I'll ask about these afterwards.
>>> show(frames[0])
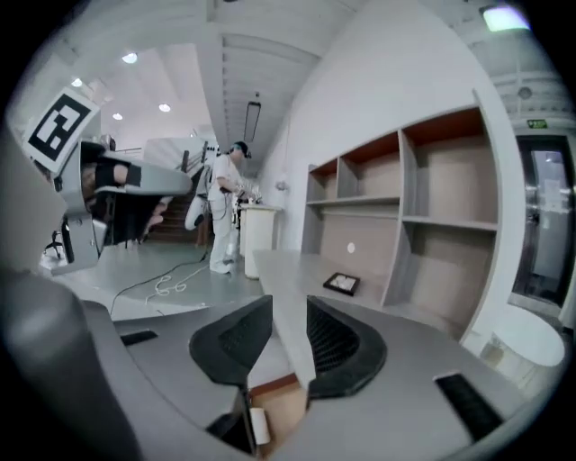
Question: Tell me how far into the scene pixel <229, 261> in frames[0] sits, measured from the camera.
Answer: Around 68.7 inches.

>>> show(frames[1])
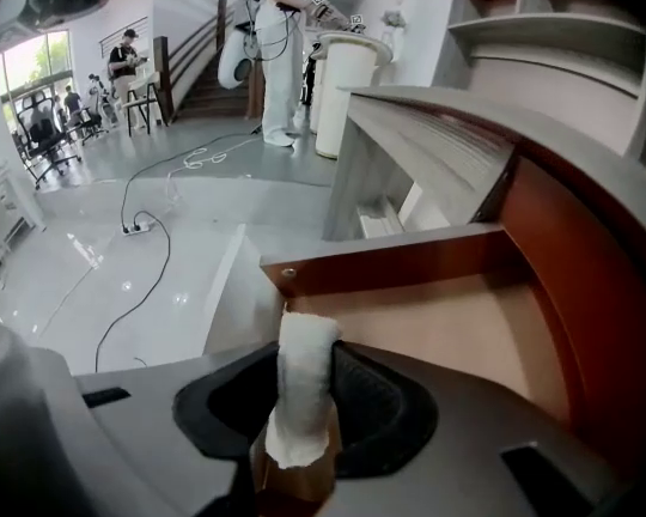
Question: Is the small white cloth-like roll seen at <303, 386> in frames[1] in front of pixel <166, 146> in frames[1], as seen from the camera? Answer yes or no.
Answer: Yes

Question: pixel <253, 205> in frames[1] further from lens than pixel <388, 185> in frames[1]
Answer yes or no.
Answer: Yes

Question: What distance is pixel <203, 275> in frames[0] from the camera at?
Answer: It's about 49.0 inches away.

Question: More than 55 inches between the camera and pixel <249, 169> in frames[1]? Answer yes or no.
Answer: No

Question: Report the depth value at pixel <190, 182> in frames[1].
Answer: I'd estimate 29.1 inches.

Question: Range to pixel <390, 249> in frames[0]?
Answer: The depth is 18.1 inches.

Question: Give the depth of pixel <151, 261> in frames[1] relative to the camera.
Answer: Maybe 25.9 inches.

